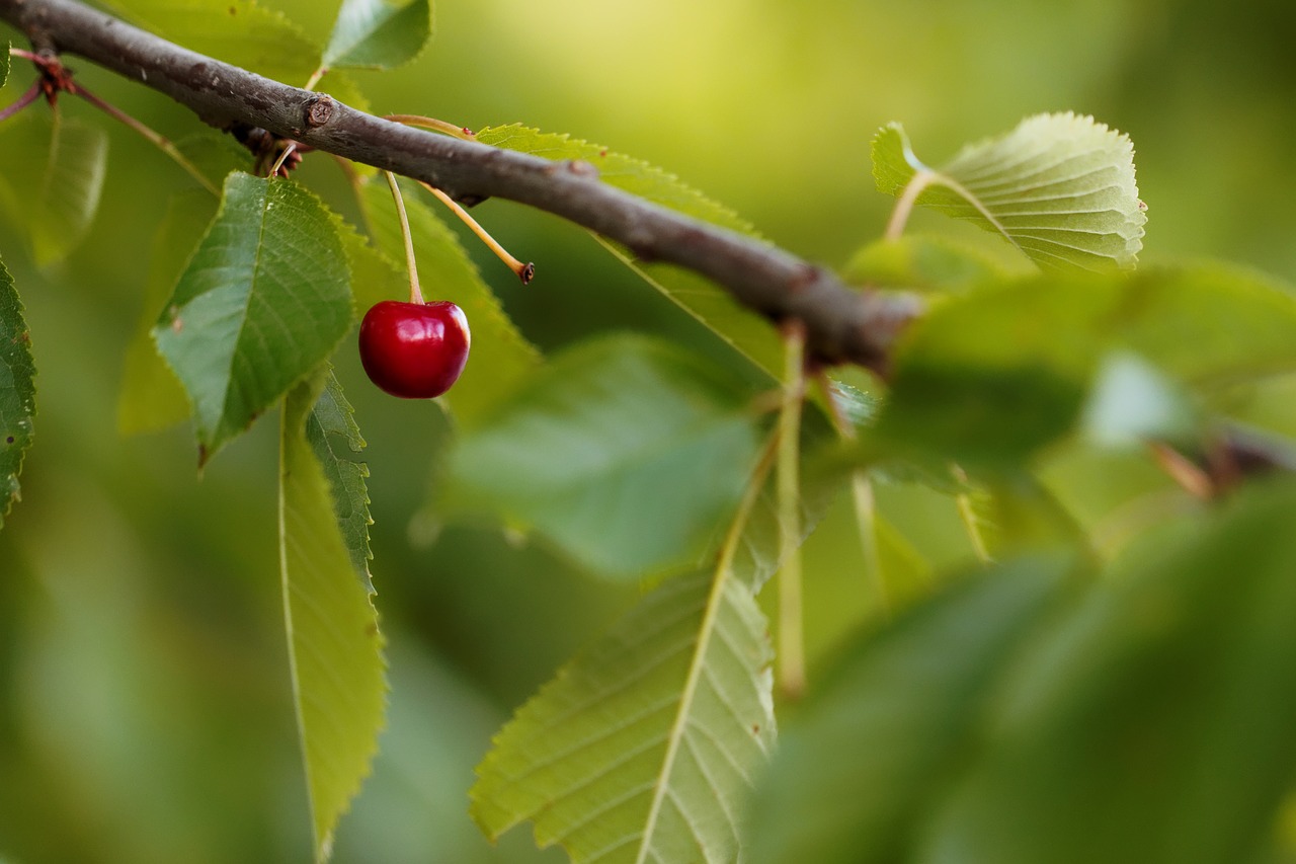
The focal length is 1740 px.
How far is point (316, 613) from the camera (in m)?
0.325
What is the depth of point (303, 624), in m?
0.326
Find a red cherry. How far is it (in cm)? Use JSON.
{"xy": [413, 346], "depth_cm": 31.3}
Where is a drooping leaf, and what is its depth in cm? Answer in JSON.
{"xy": [327, 625], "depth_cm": 32.3}
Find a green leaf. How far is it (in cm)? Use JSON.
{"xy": [612, 454], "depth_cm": 23.5}
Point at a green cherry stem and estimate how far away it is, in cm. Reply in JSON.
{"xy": [407, 240], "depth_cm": 31.2}
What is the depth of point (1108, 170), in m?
0.301
